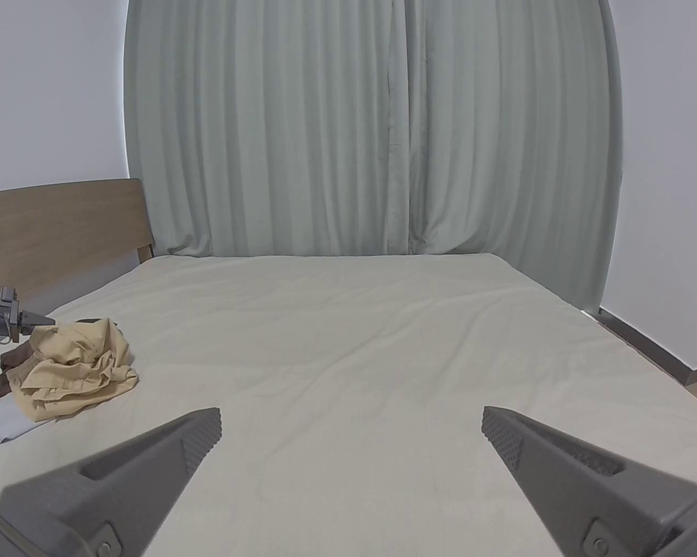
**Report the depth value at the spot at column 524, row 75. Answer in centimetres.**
107.3 cm

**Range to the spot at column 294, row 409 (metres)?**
0.465 m

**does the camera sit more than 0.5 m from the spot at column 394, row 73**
yes

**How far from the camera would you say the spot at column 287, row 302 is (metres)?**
0.903 m

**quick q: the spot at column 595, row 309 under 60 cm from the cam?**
no

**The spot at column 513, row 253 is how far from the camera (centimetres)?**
141.4 cm

